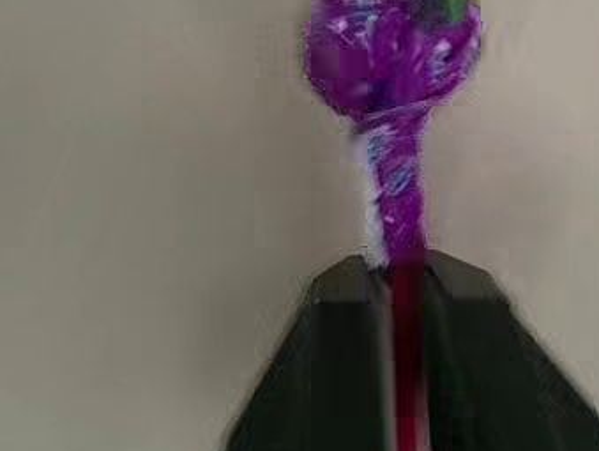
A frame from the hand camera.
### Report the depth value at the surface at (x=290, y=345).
8 centimeters

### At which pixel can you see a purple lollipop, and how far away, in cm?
(x=393, y=25), 8 centimeters

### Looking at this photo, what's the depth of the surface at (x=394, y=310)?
9 centimeters

